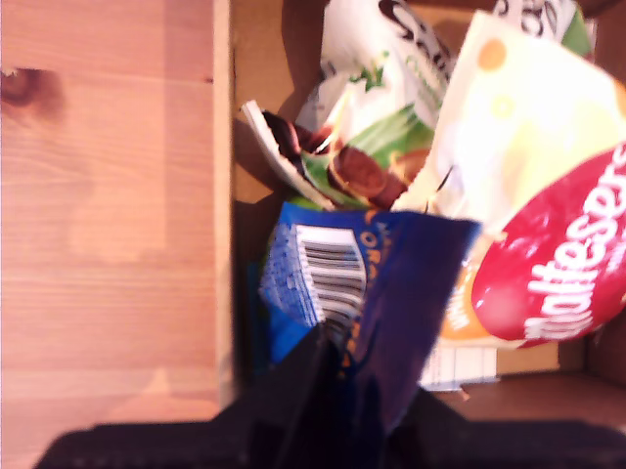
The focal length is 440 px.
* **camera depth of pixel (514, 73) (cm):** 14
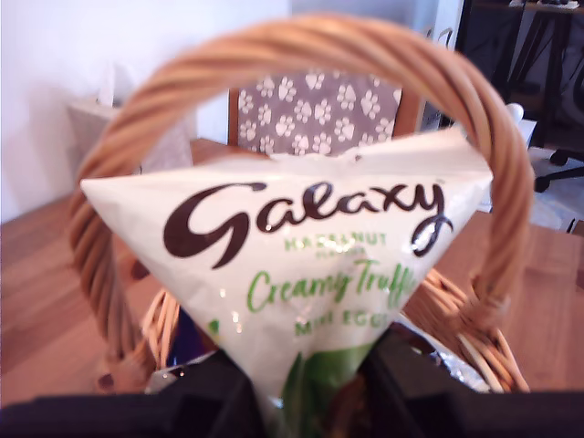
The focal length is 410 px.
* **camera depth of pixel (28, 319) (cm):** 38
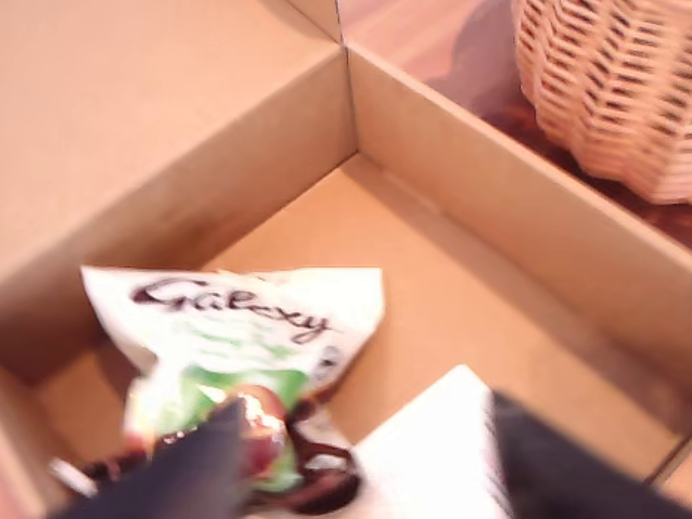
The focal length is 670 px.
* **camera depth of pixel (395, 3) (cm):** 41
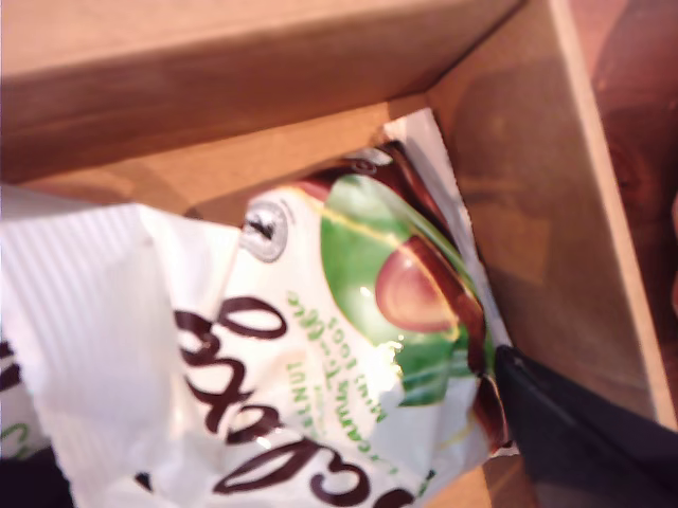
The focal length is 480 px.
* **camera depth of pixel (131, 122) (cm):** 12
